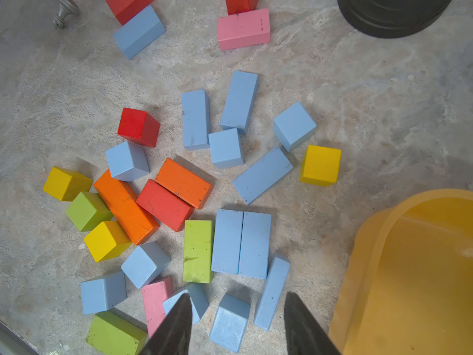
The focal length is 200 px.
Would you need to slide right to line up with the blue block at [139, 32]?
No

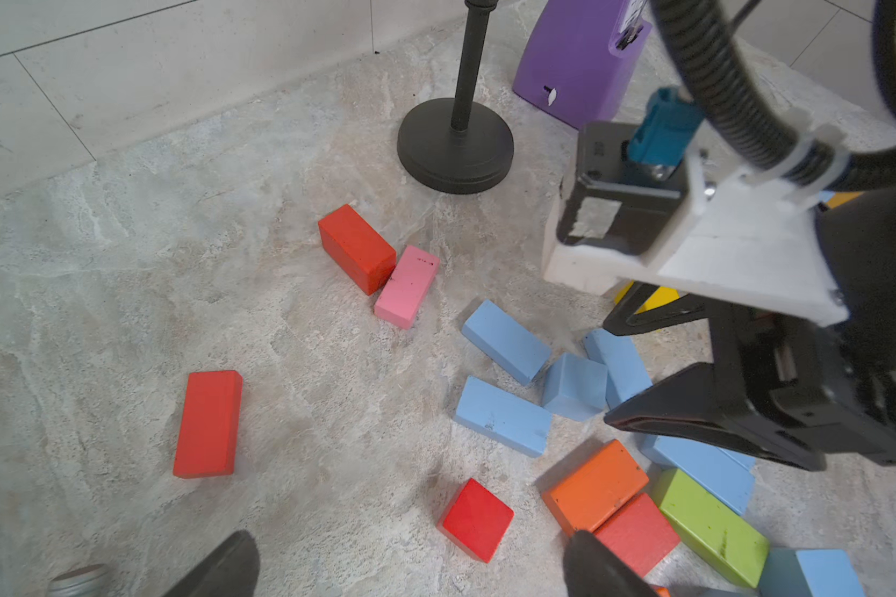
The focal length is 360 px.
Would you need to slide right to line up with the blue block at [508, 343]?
Yes

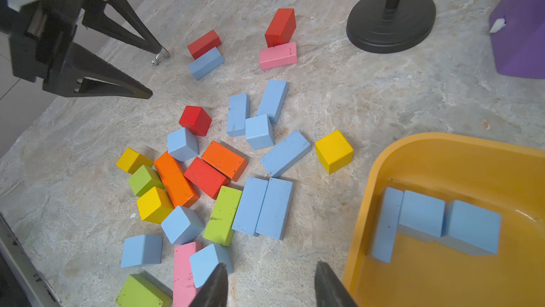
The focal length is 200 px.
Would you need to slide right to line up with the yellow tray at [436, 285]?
Yes

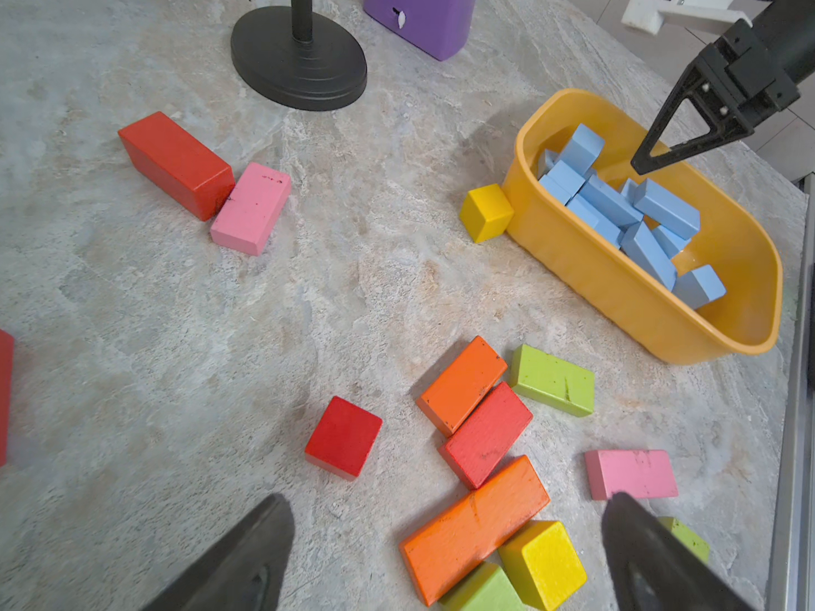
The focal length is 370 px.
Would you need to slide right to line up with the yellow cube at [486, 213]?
Yes

